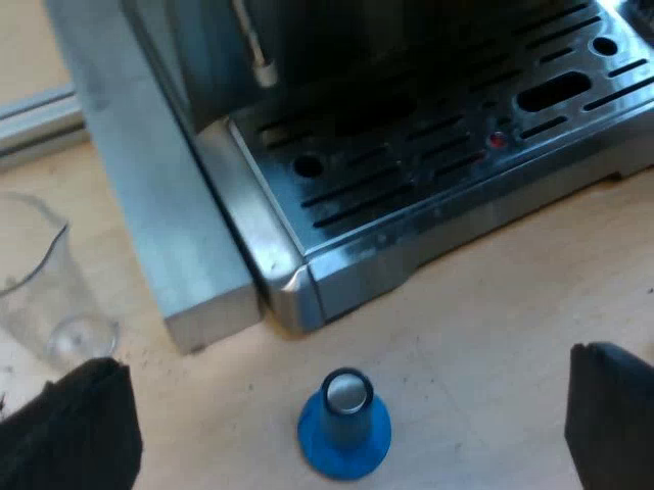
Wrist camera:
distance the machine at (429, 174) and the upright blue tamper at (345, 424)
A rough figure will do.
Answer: About 156 mm.
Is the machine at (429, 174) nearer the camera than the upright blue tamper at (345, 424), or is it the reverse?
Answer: The upright blue tamper is closer to the camera.
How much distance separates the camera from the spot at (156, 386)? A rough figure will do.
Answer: 354 mm or so.
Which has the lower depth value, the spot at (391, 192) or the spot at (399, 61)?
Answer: The nearer one is the spot at (391, 192).
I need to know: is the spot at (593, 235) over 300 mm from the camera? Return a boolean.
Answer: true
